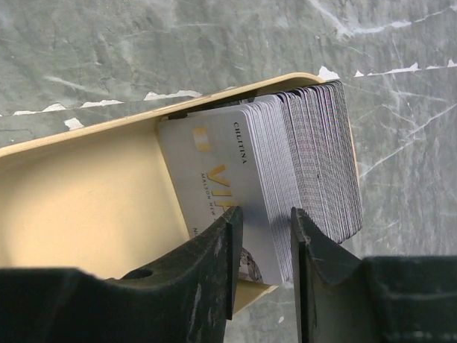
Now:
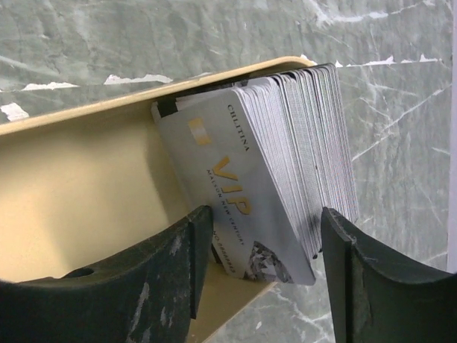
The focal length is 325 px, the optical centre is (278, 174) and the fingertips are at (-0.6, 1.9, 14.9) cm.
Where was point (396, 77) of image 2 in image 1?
[421, 84]
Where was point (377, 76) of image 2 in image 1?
[400, 83]
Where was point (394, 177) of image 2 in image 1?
[421, 182]
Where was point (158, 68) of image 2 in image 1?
[189, 84]
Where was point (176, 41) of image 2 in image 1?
[205, 60]
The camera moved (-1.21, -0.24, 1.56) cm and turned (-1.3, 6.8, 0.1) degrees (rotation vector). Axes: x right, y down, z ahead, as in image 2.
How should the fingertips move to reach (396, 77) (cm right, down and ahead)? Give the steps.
Same point in image 1: (421, 84)
Lens distortion: small
Corrected for the turn = (421, 84) rotated by (1.3, -6.8, -0.1) degrees = (378, 80)
Shift in x = 378 - 396 = -18 px
Pixels from centre = 378 - 278 = 100 px
Depth = (focal length * move right - pixels from centre * move ahead) / shift = (325 * (-1.21) - 100 * 1.56) / (-18) = (-393.25 - 156) / (-18) = -549.25 / (-18) = 30.5 cm
Right of the camera = (x - centre x) * depth / focal length = (396 - 278) * 30.5 / 325 = 11.1 cm
Down from the camera = (y - centre y) * depth / focal length = (77 - 174) * 30.5 / 325 = -9.1 cm
Offset = (right, down, depth) - fingertips = (11.1, -9.1, 30.5) - (-0.6, 1.9, 14.9) = (11.7, -11.0, 15.6) cm
Would the fingertips close on that exact spot? no
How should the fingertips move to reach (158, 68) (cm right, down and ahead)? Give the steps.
Same point in image 1: (189, 84)
Lens distortion: small
Corrected for the turn = (189, 84) rotated by (1.3, -6.8, -0.1) degrees = (145, 72)
Shift in x = 145 - 158 = -13 px
Pixels from centre = 145 - 278 = -133 px
Depth = (focal length * move right - pixels from centre * move ahead) / shift = (325 * (-1.21) - (-133) * 1.56) / (-13) = (-393.25 - (-207.48)) / (-13) = -185.77 / (-13) = 14.3 cm
Right of the camera = (x - centre x) * depth / focal length = (158 - 278) * 14.3 / 325 = -5.3 cm
Down from the camera = (y - centre y) * depth / focal length = (68 - 174) * 14.3 / 325 = -4.7 cm
Offset = (right, down, depth) - fingertips = (-5.3, -4.7, 14.3) - (-0.6, 1.9, 14.9) = (-4.7, -6.6, -0.6) cm
Would the fingertips close on that exact spot? no
